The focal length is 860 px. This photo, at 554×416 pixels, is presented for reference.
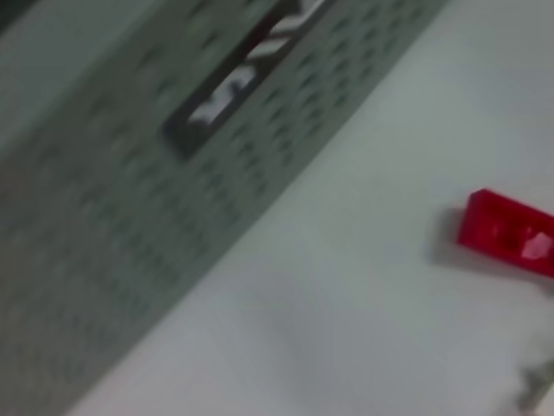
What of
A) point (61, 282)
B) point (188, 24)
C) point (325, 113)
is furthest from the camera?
point (325, 113)

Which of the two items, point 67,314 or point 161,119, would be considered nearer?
point 161,119

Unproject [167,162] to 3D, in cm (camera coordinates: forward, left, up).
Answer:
(15.9, 2.0, 0.9)

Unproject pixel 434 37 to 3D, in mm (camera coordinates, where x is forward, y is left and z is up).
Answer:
(264, -48, 52)

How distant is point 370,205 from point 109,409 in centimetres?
9.4

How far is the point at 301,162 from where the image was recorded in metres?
0.239

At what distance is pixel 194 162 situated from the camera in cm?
17.1

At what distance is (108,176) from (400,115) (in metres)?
0.135

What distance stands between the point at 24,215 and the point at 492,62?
0.567ft

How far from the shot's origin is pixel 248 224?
243 millimetres

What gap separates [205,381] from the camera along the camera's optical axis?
9.56 inches

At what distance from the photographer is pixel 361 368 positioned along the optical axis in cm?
24.1

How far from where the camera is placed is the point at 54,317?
0.171 meters

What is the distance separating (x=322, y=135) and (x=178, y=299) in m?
0.061

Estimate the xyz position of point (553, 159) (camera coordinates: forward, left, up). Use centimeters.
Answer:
(25.2, -8.1, 1.4)

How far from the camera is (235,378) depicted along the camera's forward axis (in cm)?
24.2

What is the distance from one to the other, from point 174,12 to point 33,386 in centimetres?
10.5

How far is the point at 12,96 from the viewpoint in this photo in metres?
0.109

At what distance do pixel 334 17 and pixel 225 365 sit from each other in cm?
11.0

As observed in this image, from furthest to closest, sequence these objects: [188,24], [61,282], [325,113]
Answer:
1. [325,113]
2. [61,282]
3. [188,24]

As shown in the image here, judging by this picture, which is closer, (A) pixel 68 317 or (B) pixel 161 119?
(B) pixel 161 119

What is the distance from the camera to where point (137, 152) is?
0.146 meters

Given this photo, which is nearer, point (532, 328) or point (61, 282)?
point (61, 282)
